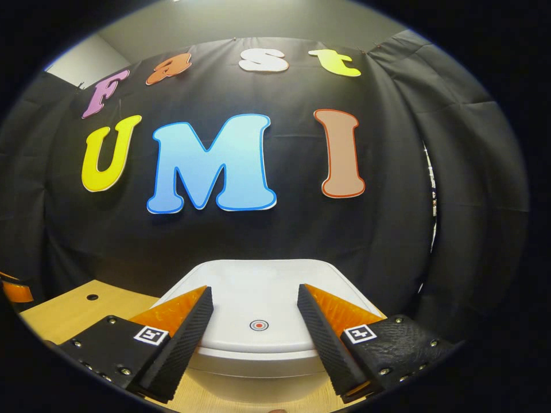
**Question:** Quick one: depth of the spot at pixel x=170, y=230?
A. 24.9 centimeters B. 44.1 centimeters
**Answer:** B

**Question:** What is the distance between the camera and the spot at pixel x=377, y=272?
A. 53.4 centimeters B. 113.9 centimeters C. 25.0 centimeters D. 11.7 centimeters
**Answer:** A

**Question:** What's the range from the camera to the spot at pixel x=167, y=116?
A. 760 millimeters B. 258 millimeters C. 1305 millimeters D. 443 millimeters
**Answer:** D

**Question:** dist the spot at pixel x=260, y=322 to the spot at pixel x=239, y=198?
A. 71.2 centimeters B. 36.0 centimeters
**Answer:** B

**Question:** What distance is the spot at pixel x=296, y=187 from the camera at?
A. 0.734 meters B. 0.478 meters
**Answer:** B

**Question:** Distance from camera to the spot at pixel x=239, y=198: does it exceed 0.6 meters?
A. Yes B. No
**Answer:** B

